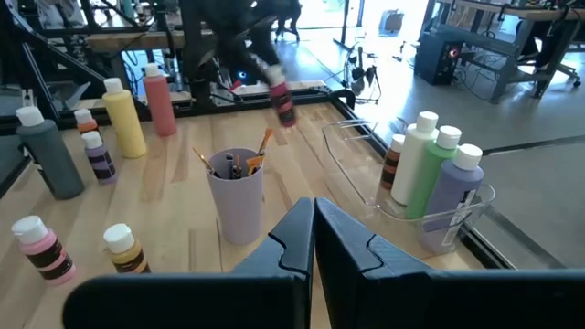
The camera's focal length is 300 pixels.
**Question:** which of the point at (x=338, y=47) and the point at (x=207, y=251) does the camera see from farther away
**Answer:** point at (x=338, y=47)

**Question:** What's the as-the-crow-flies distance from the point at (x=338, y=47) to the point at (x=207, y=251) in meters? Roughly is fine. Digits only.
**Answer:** 4.4

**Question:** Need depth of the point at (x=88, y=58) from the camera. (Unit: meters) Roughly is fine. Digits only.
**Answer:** 1.5

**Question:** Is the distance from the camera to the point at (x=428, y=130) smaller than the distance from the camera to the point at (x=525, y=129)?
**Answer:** yep

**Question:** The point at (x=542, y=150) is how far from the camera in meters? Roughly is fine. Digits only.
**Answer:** 2.2

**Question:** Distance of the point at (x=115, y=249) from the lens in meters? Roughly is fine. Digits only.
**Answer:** 0.3

